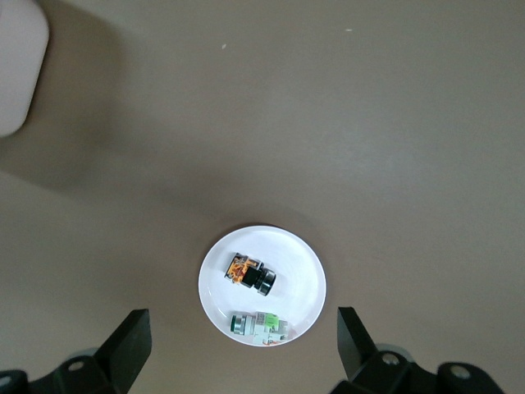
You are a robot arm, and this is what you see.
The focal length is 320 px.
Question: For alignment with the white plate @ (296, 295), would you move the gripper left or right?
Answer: right

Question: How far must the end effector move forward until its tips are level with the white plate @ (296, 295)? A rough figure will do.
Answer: about 0.29 metres

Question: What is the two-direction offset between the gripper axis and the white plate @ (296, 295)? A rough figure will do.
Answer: right: 0.06 metres, then down: 0.12 metres

